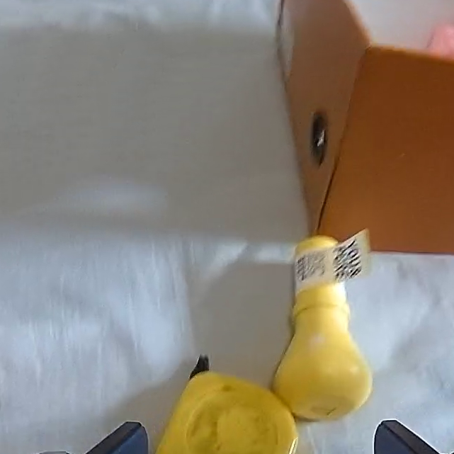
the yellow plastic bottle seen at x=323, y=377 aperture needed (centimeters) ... 3
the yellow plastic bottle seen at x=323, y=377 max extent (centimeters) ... 6
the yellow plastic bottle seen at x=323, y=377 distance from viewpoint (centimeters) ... 20
